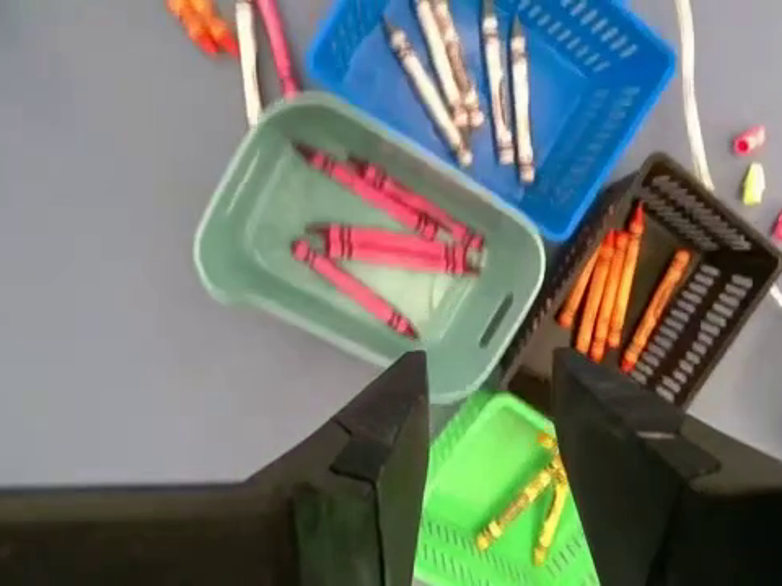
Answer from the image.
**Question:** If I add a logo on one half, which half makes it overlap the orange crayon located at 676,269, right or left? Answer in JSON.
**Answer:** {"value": "right"}

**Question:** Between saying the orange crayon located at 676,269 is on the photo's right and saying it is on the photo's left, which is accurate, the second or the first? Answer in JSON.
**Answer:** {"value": "the first"}

